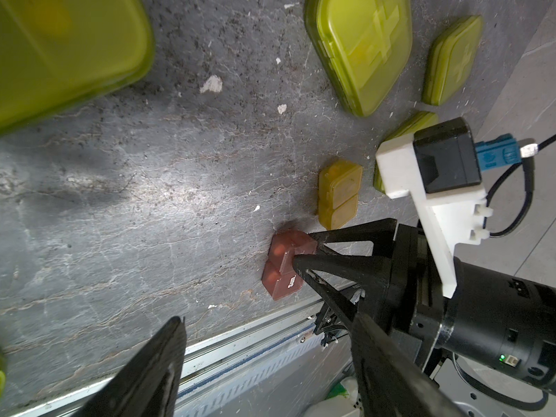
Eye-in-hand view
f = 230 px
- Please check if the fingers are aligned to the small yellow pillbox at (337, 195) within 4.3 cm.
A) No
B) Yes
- A
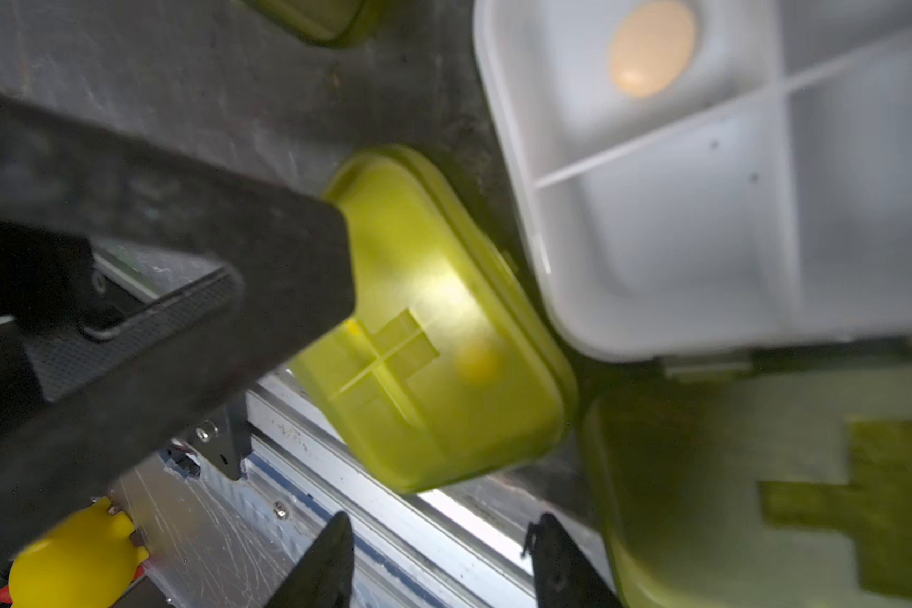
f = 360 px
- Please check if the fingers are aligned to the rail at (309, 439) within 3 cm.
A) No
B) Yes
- A
